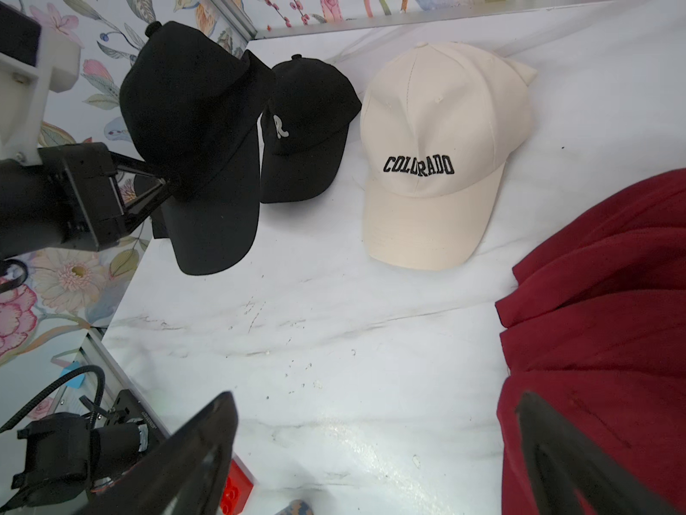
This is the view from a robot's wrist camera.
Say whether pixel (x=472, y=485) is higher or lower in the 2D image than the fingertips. In the 2D image, pixel (x=472, y=485) appears lower than the fingertips.
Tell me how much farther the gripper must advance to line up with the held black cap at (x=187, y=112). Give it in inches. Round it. About 8 inches, forward only.
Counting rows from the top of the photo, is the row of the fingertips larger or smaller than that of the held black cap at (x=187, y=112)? The row number is larger for the fingertips.
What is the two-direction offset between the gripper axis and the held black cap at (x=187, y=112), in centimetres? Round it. The gripper should go 17 centimetres left and 7 centimetres up.
